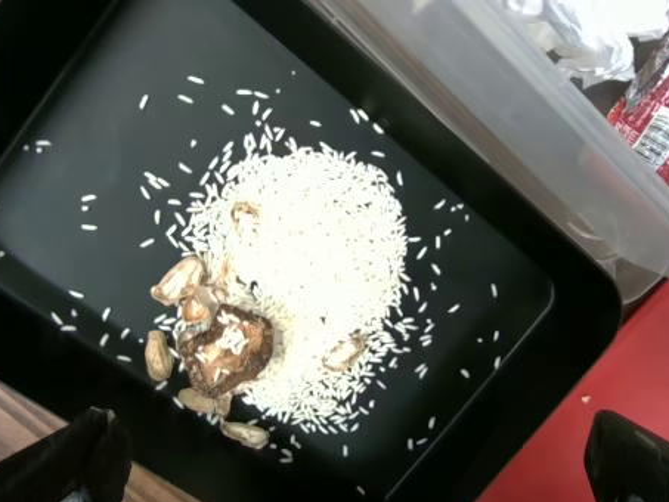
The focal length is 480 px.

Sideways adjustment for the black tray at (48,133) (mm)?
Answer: Maybe 134 millimetres to the left.
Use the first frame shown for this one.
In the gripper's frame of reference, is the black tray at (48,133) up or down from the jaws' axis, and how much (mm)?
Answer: It's 34 millimetres up.
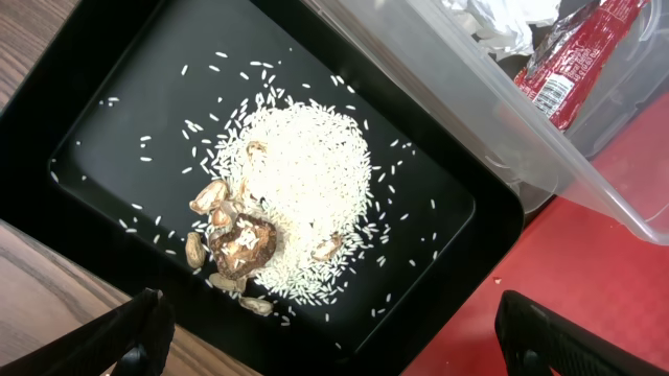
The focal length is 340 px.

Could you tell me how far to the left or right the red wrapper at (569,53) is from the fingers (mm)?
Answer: My estimate is 153 millimetres to the right.
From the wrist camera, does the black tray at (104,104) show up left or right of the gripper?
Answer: It's left for the black tray at (104,104).
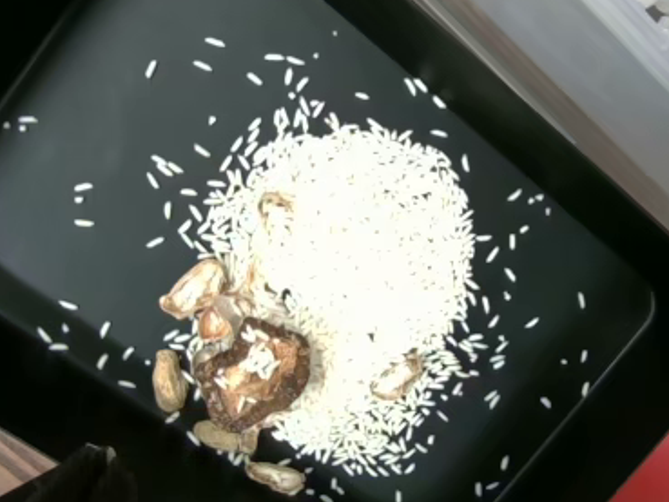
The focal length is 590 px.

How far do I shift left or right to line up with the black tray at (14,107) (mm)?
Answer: My estimate is 140 millimetres to the left.
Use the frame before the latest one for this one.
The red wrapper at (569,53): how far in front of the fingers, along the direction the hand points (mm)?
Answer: 164 millimetres along the approach axis.
